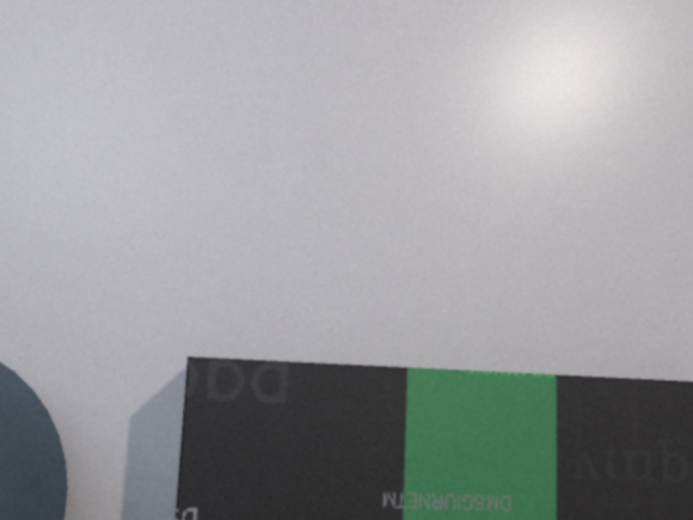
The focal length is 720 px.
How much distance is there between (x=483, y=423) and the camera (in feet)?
0.580

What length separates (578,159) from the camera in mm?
221

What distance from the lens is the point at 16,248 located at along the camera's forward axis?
0.196 metres

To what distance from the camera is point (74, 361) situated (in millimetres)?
194

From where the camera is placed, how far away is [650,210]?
0.222 m

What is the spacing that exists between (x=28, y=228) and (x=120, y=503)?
0.079m

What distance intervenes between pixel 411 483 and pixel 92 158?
4.87 inches

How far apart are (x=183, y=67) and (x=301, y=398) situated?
0.341ft

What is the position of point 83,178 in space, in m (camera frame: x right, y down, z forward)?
(-0.074, -0.023, 0.201)

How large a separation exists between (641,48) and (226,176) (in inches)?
5.37

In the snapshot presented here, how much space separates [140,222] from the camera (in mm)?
201

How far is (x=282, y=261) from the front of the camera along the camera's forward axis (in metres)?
0.205

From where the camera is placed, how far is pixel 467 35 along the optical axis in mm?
223

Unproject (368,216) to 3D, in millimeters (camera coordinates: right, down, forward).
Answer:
(6, -13, 210)
